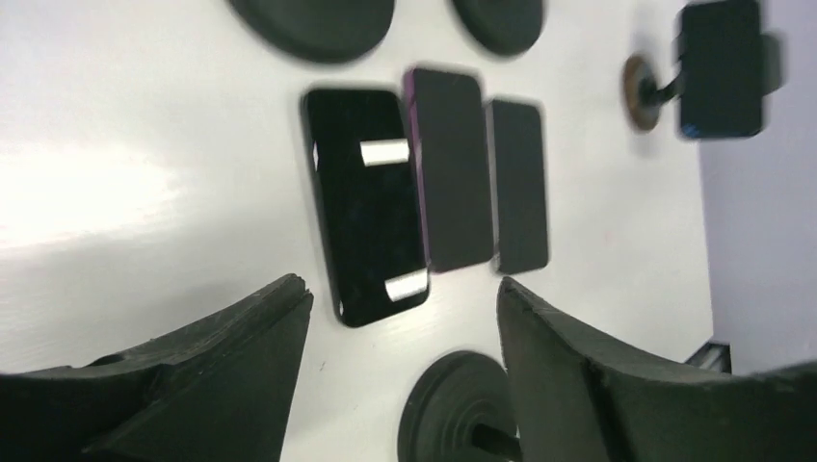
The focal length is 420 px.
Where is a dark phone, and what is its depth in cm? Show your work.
Position in the image: (355, 129)
Edges: (349, 89), (386, 316)
Span in pixels = √((386 - 349)² + (316 - 89)²) = 230 px
Physical span ≈ 14.5 cm
Depth = focal length · physical span / span in pixels = 420 · 14.5 / 230 = 26.5 cm
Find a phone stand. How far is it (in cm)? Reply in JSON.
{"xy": [730, 63], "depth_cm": 42.2}
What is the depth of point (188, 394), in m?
0.073
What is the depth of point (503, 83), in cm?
35.4
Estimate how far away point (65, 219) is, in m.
0.178
